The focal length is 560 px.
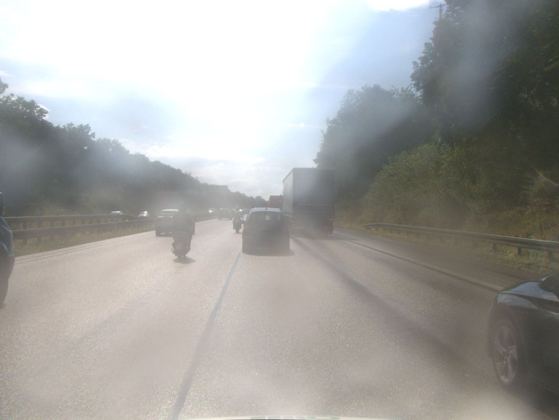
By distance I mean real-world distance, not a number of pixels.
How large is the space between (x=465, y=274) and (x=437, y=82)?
33.5 metres

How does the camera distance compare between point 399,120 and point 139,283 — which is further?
point 399,120

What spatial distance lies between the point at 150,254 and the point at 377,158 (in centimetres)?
5073

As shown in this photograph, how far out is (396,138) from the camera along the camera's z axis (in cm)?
6759

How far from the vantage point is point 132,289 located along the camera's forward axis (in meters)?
10.5

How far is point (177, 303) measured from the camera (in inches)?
355

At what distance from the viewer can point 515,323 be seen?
16.3 feet

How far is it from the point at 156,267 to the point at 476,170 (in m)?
26.4

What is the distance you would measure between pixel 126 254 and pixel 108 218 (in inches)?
507

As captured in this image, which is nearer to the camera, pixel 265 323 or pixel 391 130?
pixel 265 323

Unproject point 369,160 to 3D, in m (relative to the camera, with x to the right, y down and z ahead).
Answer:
(11.13, -5.79, 70.21)

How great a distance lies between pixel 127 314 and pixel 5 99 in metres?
76.9

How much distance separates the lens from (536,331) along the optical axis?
467 centimetres

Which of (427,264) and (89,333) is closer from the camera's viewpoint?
(89,333)

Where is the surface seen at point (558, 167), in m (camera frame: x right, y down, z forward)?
(13.14, -1.91, 26.93)

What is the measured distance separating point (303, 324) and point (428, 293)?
4200mm

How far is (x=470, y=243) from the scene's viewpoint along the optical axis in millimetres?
23745

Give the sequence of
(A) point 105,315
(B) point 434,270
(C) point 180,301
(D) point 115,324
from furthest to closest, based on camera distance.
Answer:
(B) point 434,270 → (C) point 180,301 → (A) point 105,315 → (D) point 115,324

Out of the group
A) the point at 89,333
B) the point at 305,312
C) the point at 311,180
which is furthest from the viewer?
the point at 311,180

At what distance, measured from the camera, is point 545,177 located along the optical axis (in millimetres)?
26380

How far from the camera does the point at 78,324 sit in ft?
24.5

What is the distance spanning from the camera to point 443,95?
36.8m

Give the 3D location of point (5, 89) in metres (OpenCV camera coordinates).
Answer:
(-36.83, -15.40, 74.73)
